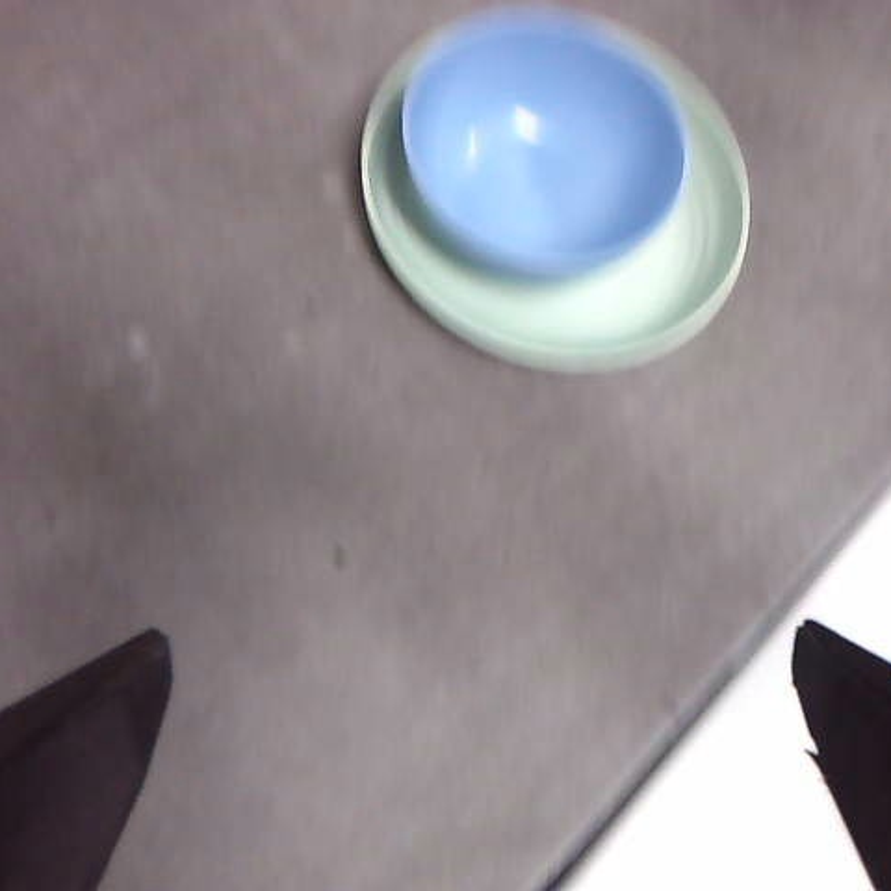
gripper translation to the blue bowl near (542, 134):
Right: 1.2 in, then up: 2.7 in, then forward: 14.9 in.
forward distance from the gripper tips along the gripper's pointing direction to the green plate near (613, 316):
12.7 in.
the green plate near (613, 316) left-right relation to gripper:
Right.
